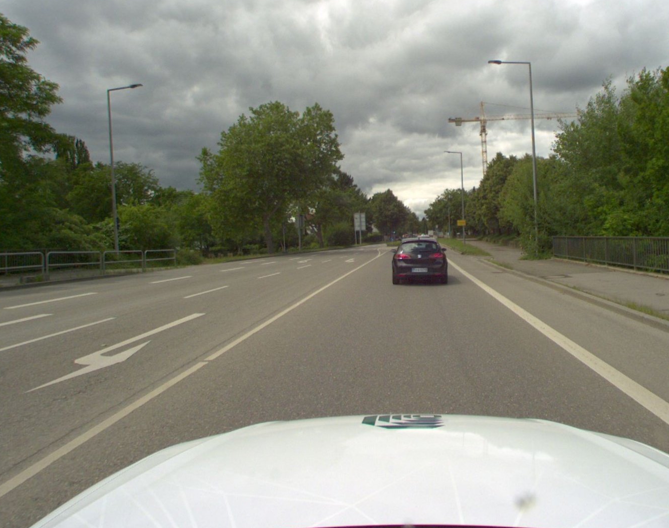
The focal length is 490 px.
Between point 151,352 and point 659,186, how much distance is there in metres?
15.3

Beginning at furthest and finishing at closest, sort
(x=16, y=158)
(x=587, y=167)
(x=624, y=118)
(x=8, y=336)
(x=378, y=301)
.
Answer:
(x=16, y=158), (x=587, y=167), (x=624, y=118), (x=378, y=301), (x=8, y=336)

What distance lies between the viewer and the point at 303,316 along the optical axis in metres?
9.70

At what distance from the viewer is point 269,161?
140 feet

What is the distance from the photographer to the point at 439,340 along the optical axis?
6.93 m

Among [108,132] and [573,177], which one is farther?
[108,132]

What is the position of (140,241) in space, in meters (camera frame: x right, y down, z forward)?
(-12.35, -1.55, 33.67)

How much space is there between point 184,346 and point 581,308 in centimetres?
709

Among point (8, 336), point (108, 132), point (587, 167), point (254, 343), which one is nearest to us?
point (254, 343)

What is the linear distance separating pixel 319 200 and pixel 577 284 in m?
51.5

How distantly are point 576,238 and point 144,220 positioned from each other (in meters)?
27.5

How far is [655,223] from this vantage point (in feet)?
54.7

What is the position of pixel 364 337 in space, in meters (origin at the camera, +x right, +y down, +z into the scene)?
(0.51, 1.09, 7.44)

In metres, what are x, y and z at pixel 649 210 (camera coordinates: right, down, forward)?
(10.85, -1.78, 15.30)

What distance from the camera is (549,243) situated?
25.6 meters

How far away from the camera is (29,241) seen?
2400 cm

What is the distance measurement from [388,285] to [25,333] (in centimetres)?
924

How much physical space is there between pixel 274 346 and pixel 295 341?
1.36 feet

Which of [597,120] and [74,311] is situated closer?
[74,311]

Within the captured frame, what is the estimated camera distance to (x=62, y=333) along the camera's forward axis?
890 cm

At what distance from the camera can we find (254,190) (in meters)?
42.1

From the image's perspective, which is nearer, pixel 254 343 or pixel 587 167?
pixel 254 343

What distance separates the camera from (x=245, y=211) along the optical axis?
46903 mm
